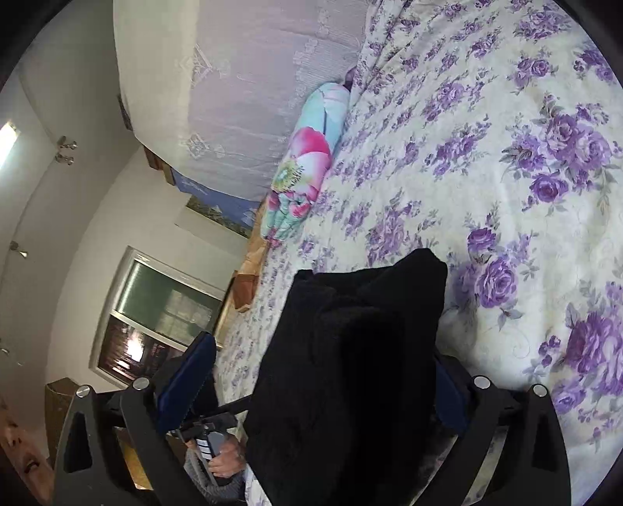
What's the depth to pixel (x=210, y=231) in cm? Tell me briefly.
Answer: Maybe 191.9 centimetres.
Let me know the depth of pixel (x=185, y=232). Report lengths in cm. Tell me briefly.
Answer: 184.3 centimetres or so.
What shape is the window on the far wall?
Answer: rectangular
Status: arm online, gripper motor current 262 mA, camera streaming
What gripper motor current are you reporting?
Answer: 262 mA
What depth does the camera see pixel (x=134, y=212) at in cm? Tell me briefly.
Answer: Estimated at 167.7 centimetres.
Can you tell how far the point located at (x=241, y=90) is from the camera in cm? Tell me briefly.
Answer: It's about 66.5 centimetres away.
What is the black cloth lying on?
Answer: a floral-print sheet
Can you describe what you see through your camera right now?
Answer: The view is tilted sideways and shows a black cloth on a white sheet with purple flowers, with gripper jaws at the bottom, a bright floral item beyond, and a window and part of a person on the left.
